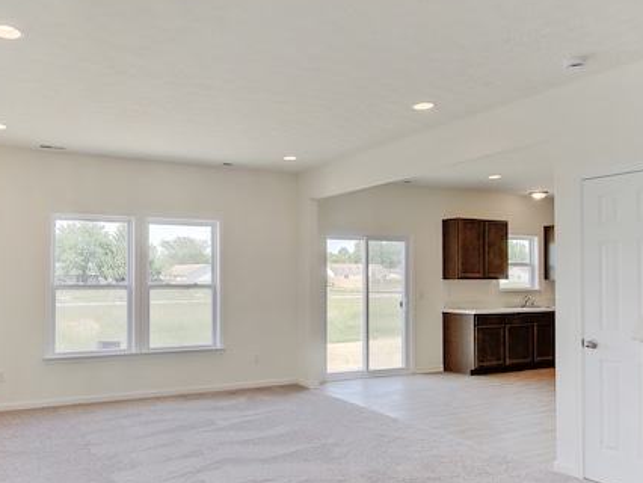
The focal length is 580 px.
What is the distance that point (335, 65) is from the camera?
3.72 m

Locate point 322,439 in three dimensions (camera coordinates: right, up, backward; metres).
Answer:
(0.00, -1.61, -4.67)

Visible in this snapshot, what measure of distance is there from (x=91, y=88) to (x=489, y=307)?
22.4 ft

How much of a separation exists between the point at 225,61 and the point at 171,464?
2737mm

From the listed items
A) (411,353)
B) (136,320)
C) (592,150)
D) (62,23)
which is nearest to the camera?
(62,23)

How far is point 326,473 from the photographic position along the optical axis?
3880mm

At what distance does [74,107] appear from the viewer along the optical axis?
4.41 metres

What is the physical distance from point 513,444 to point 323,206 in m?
3.85

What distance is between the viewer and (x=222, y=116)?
4.74 metres

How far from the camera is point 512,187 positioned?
867 cm

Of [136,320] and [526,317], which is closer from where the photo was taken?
[136,320]

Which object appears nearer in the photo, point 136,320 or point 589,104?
point 589,104

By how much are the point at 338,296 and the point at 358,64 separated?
4.47 meters

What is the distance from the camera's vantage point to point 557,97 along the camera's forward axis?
4.26 metres

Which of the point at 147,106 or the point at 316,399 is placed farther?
the point at 316,399

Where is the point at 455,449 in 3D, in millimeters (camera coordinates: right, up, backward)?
(1021, -1602, -4527)

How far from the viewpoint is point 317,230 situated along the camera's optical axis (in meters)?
7.24

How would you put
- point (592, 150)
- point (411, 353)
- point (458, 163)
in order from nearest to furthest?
1. point (592, 150)
2. point (458, 163)
3. point (411, 353)

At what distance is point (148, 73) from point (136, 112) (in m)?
0.91

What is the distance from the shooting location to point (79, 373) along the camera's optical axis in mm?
5896

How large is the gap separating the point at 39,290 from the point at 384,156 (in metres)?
3.75

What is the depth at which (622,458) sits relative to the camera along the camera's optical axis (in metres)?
3.73

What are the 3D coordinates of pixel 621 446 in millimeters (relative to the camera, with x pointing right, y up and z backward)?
(1855, -1279, -3751)
